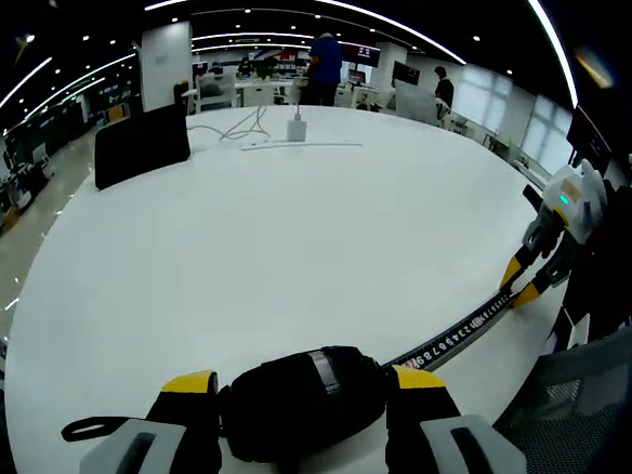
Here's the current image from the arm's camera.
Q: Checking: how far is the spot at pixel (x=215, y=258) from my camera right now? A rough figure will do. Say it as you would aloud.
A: twenty-two centimetres
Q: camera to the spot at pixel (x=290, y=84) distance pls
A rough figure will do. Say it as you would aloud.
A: two hundred seventy-two centimetres
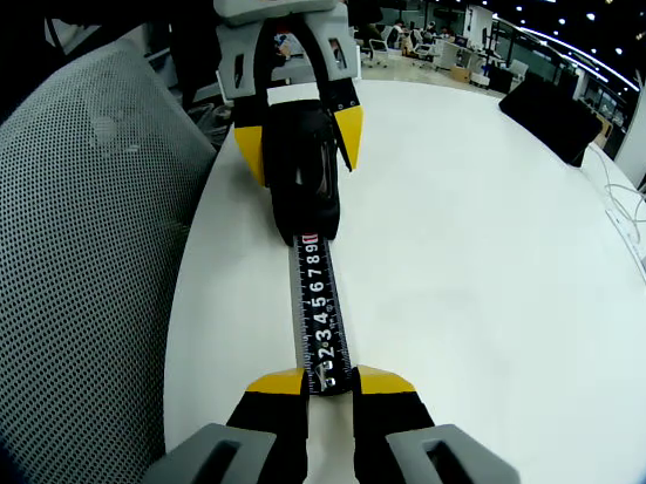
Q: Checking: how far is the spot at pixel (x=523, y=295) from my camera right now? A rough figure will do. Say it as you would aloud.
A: fourteen centimetres
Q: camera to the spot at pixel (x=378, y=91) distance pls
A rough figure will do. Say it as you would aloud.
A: forty centimetres
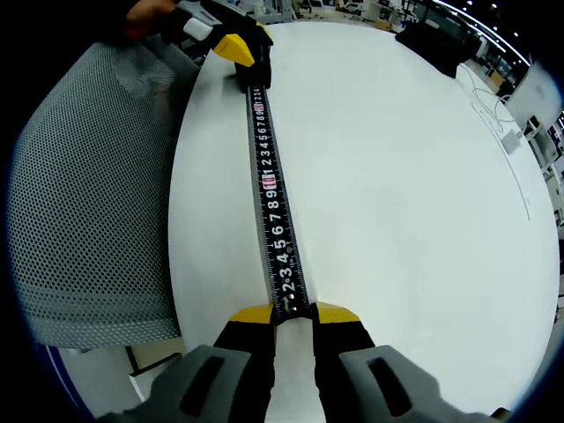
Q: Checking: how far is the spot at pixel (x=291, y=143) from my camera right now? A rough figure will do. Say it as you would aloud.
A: seventeen centimetres
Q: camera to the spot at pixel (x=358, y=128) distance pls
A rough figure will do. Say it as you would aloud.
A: seventeen centimetres
